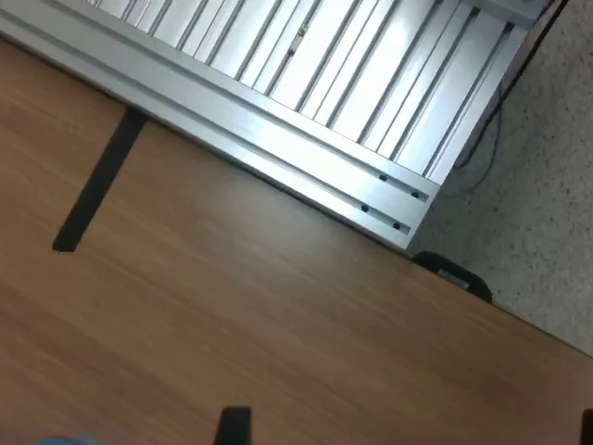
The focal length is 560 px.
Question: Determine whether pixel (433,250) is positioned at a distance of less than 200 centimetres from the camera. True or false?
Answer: True.

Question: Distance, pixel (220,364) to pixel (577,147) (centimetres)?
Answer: Measured point to point, pixel (220,364) and pixel (577,147) are 101.3 centimetres apart.

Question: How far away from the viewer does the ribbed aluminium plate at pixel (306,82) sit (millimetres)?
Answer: From the lens, the ribbed aluminium plate at pixel (306,82) is about 498 millimetres away.

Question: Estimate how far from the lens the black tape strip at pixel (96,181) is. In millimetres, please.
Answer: The range from the camera to the black tape strip at pixel (96,181) is 560 millimetres.

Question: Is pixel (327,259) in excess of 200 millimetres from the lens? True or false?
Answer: True.

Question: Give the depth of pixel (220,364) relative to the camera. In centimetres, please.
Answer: The estimated depth of pixel (220,364) from the camera is 52.8 centimetres.

